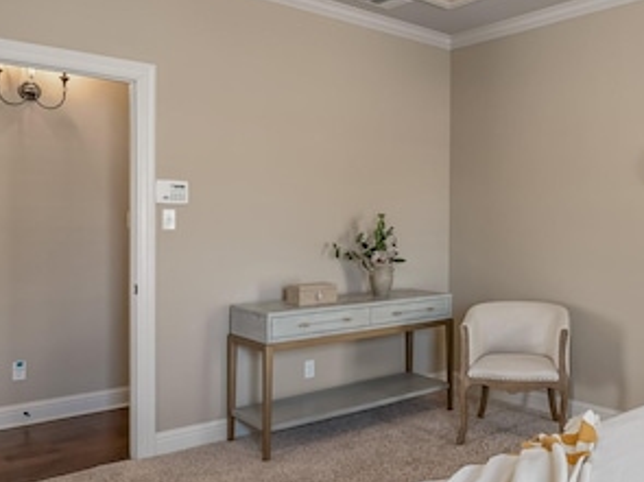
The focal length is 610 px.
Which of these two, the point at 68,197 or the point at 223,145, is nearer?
the point at 223,145

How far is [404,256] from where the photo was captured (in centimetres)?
444

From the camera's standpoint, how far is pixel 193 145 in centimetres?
369

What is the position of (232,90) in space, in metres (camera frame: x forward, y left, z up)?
(3.80, 0.49, 0.89)

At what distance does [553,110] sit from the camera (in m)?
3.83

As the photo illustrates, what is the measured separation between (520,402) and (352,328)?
1.38 metres

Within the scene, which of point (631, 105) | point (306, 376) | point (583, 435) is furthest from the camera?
point (306, 376)

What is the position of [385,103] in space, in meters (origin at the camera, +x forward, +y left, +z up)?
(4.35, -0.47, 0.98)

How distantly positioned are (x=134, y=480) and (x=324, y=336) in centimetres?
115

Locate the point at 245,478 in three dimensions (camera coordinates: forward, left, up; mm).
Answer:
(3222, 346, -1185)

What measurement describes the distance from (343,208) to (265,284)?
746mm

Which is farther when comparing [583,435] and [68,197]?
[68,197]

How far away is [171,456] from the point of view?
3.59 meters

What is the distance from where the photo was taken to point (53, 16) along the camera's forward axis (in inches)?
132

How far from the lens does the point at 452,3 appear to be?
3.86 metres

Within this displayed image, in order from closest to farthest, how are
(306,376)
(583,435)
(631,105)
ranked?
(583,435), (631,105), (306,376)

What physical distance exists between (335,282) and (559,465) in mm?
2935

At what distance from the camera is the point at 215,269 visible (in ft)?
12.4

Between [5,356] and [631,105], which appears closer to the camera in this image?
[631,105]

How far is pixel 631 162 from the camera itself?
337 centimetres

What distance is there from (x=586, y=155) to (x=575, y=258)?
2.19 ft

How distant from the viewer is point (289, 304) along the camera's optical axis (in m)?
3.78

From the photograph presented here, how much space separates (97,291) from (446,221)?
252 centimetres
